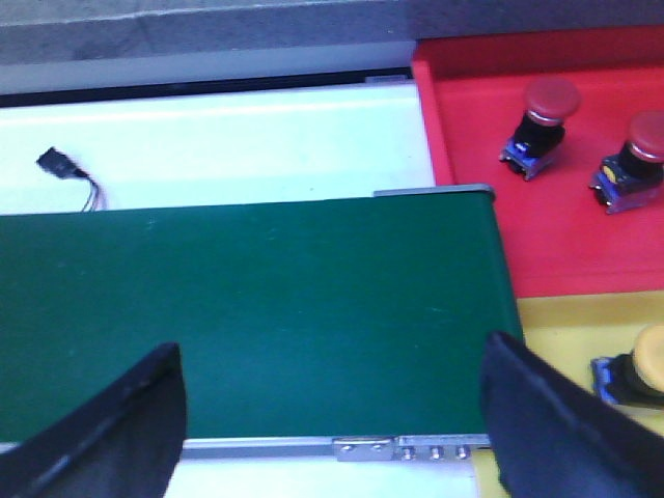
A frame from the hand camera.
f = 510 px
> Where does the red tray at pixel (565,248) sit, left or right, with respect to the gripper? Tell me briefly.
Going by the photo, right.
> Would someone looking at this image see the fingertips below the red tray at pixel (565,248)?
Yes.
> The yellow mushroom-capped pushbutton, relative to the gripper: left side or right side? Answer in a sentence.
Pretty sure it's right.
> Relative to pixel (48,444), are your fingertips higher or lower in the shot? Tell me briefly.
In the shot, the fingertips appear higher than pixel (48,444).
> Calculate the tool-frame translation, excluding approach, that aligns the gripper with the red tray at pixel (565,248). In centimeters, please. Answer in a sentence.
The in-plane displacement from the gripper axis to the red tray at pixel (565,248) amounts to 17 cm to the right and 7 cm down.
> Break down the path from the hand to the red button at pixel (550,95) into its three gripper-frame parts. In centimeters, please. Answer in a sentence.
The move is 15 cm to the right, 4 cm up and 26 cm forward.
